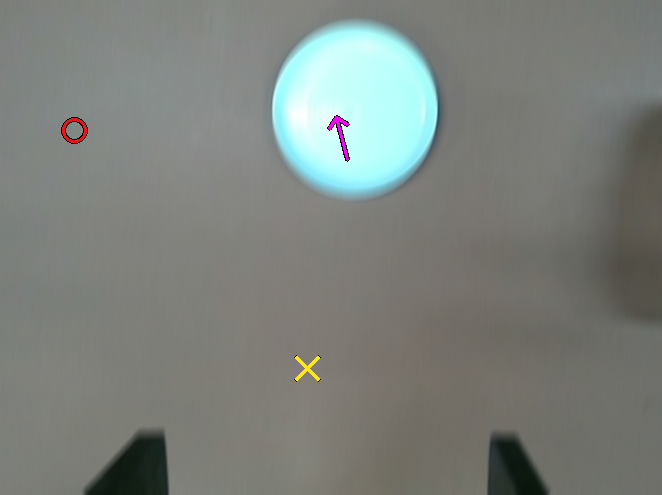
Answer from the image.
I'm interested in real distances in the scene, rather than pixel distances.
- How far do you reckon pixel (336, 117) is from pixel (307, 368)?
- 31 centimeters.
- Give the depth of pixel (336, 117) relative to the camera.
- 63 centimeters.
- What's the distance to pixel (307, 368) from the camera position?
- 69 centimeters.
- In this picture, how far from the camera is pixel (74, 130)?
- 67 centimeters.
